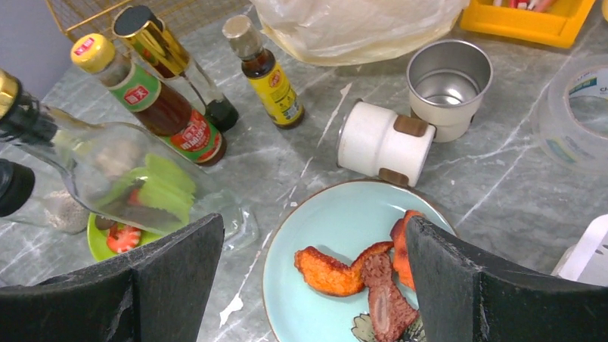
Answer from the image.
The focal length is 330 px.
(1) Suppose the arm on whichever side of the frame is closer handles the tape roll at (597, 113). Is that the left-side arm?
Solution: No
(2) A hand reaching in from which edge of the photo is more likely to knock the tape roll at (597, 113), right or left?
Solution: Right
